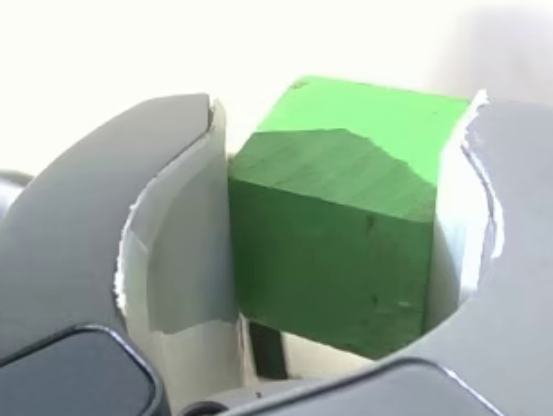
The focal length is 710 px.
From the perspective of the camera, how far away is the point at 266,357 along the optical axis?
1.242 feet

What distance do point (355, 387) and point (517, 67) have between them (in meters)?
0.204

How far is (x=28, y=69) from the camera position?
1.009 ft

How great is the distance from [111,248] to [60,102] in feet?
0.824

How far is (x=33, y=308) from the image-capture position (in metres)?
0.075

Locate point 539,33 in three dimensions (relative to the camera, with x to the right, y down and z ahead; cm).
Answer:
(8.6, -5.7, 23.3)

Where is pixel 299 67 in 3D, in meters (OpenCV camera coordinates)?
(0.008, -0.053, 0.267)

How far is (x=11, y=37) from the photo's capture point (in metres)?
0.299

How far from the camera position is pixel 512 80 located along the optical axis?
9.66 inches

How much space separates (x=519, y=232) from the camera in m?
0.077

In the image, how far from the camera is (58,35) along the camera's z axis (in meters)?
0.291

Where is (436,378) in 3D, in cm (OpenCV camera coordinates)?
(1.4, 1.5, 6.3)

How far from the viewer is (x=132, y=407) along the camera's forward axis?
6.6 cm

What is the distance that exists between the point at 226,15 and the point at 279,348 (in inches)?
7.15

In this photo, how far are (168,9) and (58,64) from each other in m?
0.065

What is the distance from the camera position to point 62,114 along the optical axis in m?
0.319
